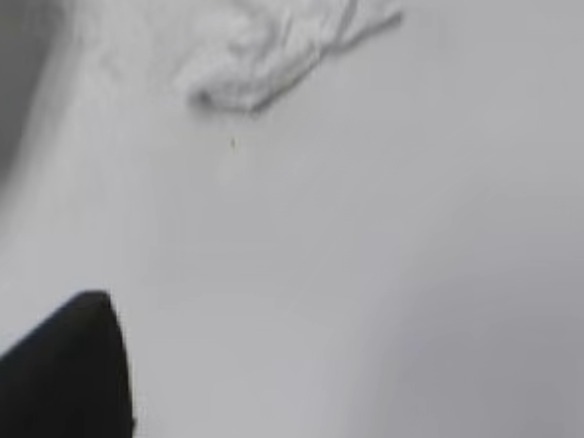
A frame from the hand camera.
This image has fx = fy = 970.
Where along the depth axis is pixel (133, 170), counting from the camera (cm)? Use a full sentence.
The camera is separated from pixel (133, 170) by 40.1 cm.
camera to pixel (247, 64) distance pls
Give it in cm. Use a full sentence.
From where the picture was taken, pixel (247, 64) is about 37.1 cm away.
What is the Euclidean distance between pixel (342, 182) and pixel (75, 72) (cm)? Tell me briefly.
Straight-line distance, pixel (342, 182) to pixel (75, 72): 11.6 cm.
Estimate the distance that separates pixel (247, 64) and pixel (478, 139). Give it in cm. Use a full sentence.
Going straight from pixel (247, 64) to pixel (478, 139) covers 10.5 cm.
How far from the camera would you say pixel (478, 139) is (cm)? Use a full sentence.
Pixel (478, 139) appears at a camera distance of 40.5 cm.
Distance, pixel (421, 186) to pixel (14, 119) (cm)? Use a full sentence.
The distance separating pixel (421, 186) and pixel (14, 119) is roughly 16.5 cm.
